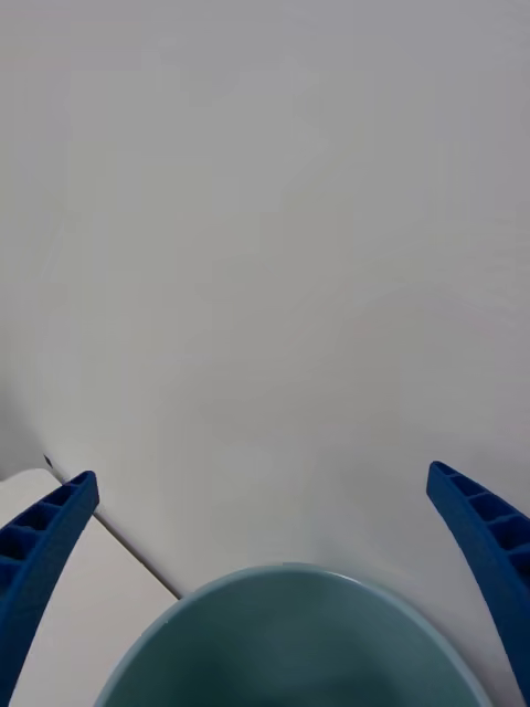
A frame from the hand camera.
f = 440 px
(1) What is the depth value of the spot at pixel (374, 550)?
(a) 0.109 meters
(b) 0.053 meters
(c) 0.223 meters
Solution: c
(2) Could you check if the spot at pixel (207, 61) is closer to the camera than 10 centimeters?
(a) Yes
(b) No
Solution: b
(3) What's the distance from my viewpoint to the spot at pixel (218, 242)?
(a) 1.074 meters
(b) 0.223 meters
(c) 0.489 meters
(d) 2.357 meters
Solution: b
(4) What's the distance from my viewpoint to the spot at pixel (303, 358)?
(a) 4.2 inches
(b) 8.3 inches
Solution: b
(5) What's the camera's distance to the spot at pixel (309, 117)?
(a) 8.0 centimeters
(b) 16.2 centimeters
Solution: b
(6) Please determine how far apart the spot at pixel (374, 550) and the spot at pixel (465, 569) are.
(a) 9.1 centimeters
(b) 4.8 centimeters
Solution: b
